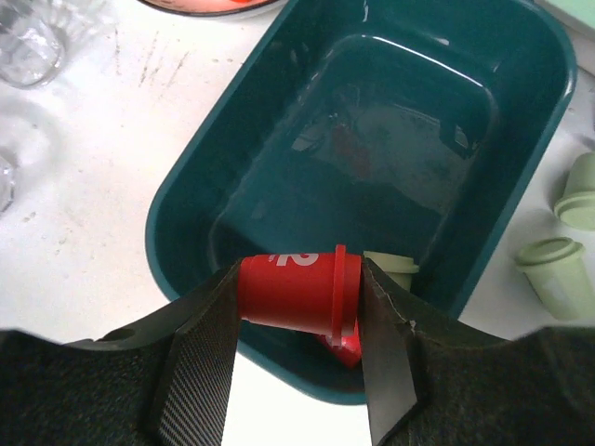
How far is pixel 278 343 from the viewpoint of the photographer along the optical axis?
0.671 feet

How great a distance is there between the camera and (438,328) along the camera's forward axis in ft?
0.254

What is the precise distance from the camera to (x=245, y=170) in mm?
253

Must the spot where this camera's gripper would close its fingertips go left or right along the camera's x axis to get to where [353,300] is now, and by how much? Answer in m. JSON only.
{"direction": "right", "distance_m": 0.023}

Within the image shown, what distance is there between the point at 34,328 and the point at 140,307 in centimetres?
7.6

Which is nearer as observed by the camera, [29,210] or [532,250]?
[532,250]

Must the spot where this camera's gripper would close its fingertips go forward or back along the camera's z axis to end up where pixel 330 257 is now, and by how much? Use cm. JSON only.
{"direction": "back", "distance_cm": 1.9}

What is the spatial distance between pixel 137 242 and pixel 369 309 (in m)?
0.199

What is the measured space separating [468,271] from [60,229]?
0.268m

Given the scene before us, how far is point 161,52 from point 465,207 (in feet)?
0.827

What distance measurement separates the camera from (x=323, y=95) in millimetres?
264

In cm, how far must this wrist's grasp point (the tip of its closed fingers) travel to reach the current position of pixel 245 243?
10.3

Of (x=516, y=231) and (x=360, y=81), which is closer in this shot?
(x=516, y=231)

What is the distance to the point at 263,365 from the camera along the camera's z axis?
173mm

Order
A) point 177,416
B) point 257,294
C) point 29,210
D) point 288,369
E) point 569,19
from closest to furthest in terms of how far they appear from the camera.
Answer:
point 177,416
point 257,294
point 288,369
point 569,19
point 29,210

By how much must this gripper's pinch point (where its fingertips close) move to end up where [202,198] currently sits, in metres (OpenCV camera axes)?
(-0.054, -0.034, 0.072)

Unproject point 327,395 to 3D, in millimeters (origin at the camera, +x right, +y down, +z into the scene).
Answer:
(13, 78, 168)

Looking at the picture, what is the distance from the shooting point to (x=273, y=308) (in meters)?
0.127

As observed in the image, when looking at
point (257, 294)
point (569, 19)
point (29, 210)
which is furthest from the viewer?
point (29, 210)

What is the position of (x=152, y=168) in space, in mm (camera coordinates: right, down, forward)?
(-108, -41, 264)

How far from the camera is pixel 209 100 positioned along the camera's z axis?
0.271 meters

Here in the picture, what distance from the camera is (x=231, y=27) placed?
281mm

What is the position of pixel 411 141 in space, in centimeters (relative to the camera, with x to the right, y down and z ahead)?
(7.7, -5.8, 25.1)

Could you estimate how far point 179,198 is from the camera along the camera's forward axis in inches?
7.89

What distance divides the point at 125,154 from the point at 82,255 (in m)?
0.079

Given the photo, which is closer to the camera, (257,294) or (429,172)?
(257,294)

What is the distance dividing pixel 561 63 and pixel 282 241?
0.616ft
